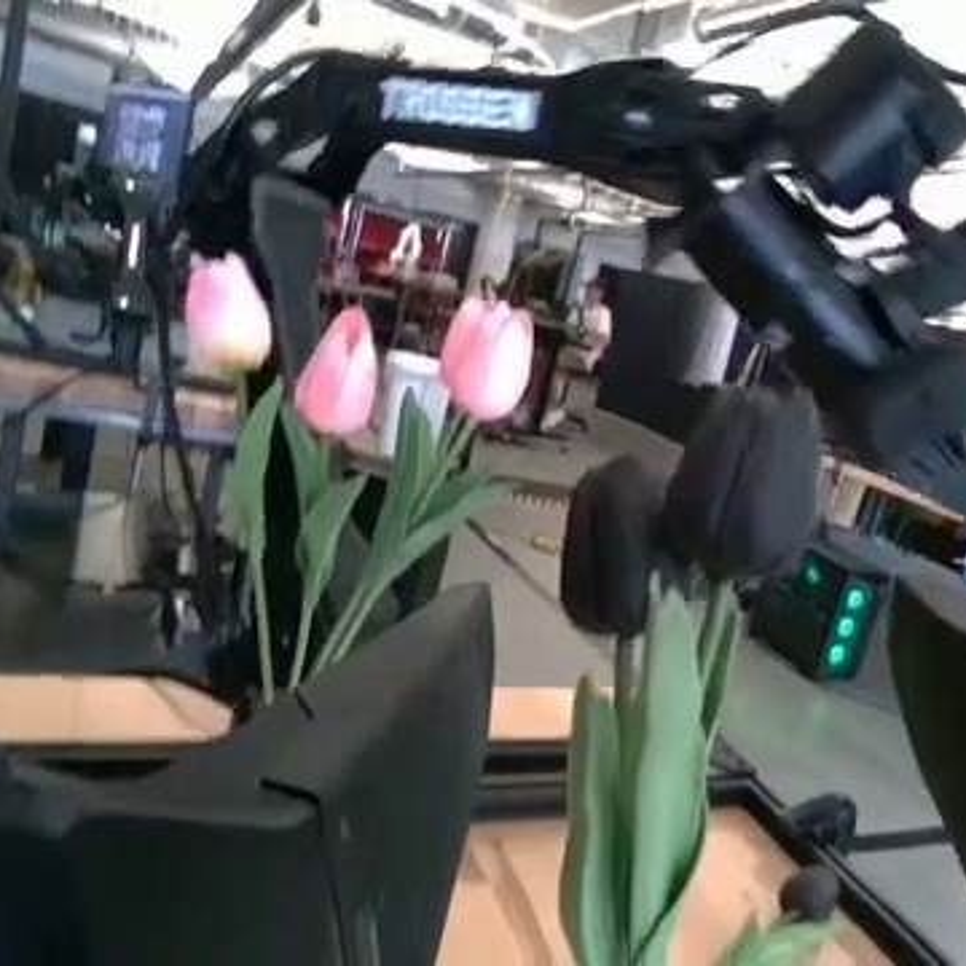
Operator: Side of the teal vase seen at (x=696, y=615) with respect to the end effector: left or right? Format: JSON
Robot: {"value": "right"}
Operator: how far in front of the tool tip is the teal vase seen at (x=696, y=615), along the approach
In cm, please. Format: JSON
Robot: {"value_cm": 7.7}
